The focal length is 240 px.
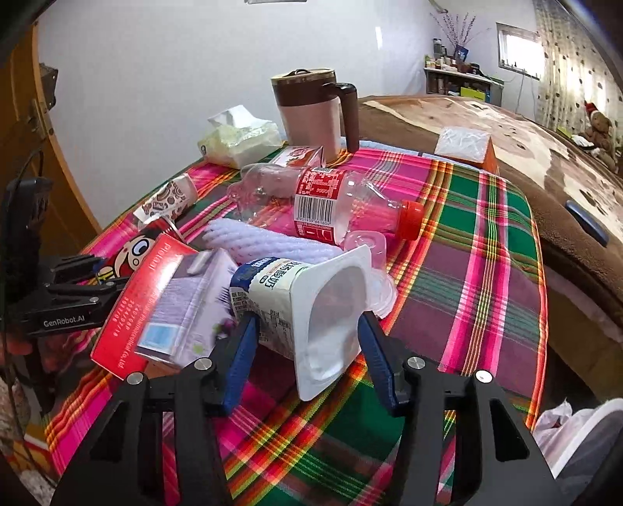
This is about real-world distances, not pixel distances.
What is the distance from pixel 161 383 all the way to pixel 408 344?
127mm

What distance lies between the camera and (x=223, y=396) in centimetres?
6.5

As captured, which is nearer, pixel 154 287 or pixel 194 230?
pixel 154 287

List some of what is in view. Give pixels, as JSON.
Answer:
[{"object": "clear bottle", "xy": [327, 206]}]

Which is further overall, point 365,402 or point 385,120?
point 385,120

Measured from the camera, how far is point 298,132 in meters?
0.286

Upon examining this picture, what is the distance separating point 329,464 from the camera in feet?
0.288

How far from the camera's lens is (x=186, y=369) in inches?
2.74

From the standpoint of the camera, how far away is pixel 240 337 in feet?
0.302

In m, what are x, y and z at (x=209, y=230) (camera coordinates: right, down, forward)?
(-0.078, -0.024, 0.185)

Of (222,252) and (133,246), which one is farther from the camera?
(133,246)

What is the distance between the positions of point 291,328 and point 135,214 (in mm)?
236

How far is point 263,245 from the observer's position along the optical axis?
0.161 m

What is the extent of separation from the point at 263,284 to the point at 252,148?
309 millimetres

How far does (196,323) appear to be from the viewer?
99 millimetres

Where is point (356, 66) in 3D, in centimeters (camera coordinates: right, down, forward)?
(35.1, -134.0, 124.1)

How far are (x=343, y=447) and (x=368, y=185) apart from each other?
168mm

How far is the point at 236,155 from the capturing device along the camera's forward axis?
328 millimetres
